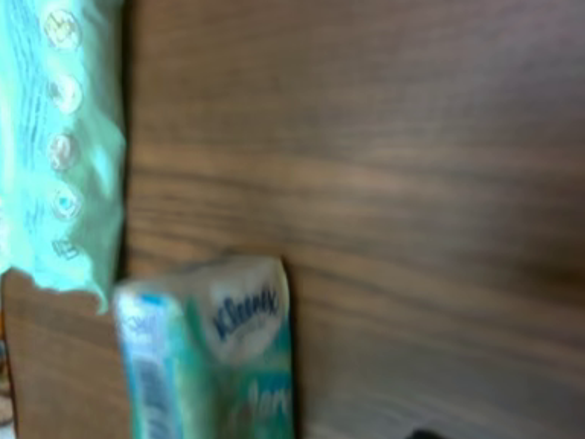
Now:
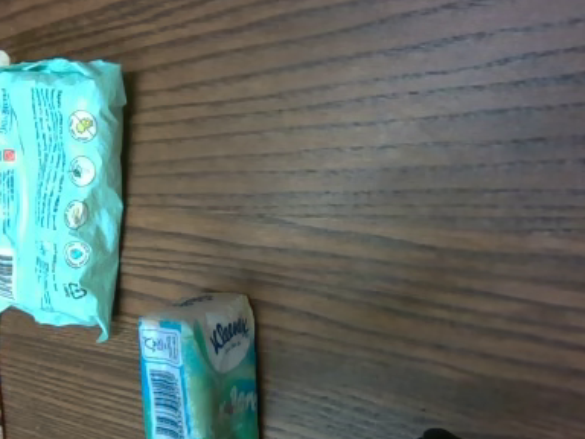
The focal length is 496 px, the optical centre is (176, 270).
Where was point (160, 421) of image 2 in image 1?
[151, 425]
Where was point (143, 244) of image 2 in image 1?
[152, 190]
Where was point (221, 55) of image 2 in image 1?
out of view
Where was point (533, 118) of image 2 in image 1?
out of view
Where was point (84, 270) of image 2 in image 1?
[76, 224]
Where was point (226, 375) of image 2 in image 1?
[239, 369]
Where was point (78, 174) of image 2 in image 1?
[61, 98]
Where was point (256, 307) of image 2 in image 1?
[294, 273]
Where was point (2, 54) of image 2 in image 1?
out of view
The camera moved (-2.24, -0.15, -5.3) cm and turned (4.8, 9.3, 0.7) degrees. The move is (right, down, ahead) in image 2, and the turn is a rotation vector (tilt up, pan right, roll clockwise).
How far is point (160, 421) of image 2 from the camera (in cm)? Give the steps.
In image 1: (151, 425)
Lens distortion: small
Corrected for the turn = (151, 425) rotated by (-4.8, -9.3, -0.7) degrees = (69, 477)
Parallax in x = 69 - 160 = -91 px
Pixels from centre = 69 - 176 = -107 px
Depth = (focal length * move right - pixels from centre * move ahead) / parallax = (496 * (-2.24) - (-107) * (-5.3)) / (-91) = (-1111.04 - 567.1) / (-91) = -1678.14 / (-91) = 18.4 cm
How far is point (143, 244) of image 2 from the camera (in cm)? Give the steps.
In image 1: (152, 190)
Lens distortion: small
Corrected for the turn = (152, 190) rotated by (-4.8, -9.3, -0.7) degrees = (70, 232)
Parallax in x = 70 - 143 = -73 px
Pixels from centre = 70 - 176 = -106 px
Depth = (focal length * move right - pixels from centre * move ahead) / parallax = (496 * (-2.24) - (-106) * (-5.3)) / (-73) = (-1111.04 - 561.8) / (-73) = -1672.84 / (-73) = 22.9 cm
